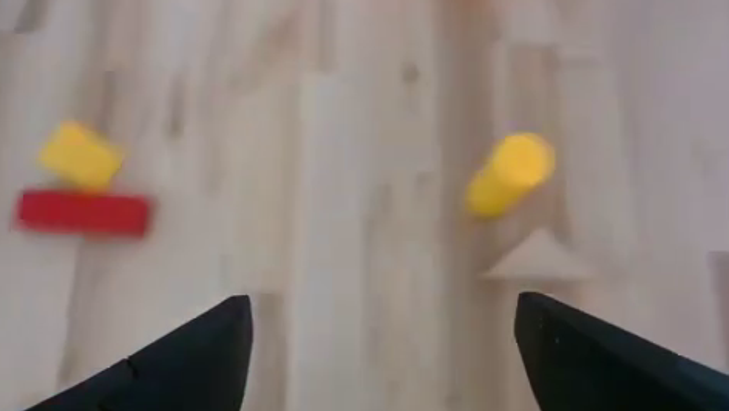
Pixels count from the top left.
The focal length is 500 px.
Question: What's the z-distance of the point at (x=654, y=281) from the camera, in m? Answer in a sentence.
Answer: The point at (x=654, y=281) appears at a camera distance of 0.318 m.

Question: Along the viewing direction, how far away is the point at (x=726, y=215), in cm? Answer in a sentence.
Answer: The point at (x=726, y=215) is at a depth of 33.4 cm.

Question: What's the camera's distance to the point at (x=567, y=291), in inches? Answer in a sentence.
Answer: Relative to the camera, the point at (x=567, y=291) sits at a depth of 12.3 in.

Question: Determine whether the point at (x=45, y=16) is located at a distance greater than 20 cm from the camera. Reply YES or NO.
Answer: YES.

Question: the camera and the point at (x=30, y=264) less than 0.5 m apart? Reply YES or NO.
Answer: YES.

